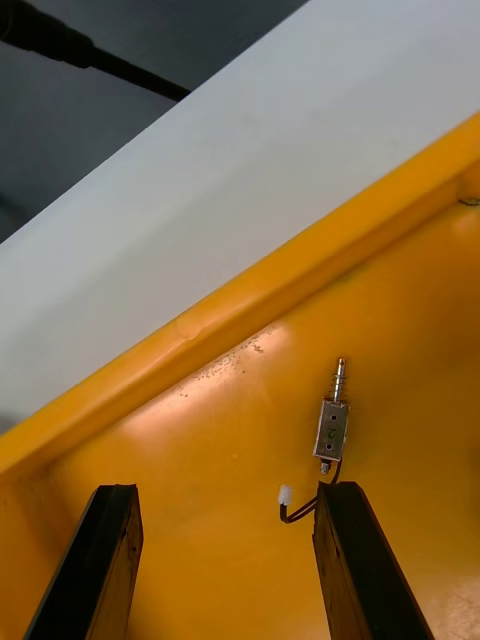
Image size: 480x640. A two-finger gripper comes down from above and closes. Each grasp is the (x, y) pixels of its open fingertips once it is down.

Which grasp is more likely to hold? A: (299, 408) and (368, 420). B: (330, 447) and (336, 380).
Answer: A

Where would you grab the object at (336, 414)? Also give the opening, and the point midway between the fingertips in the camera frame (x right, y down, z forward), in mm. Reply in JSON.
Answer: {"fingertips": [[299, 408], [369, 420]], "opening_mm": 38, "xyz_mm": [56, 57, 215]}

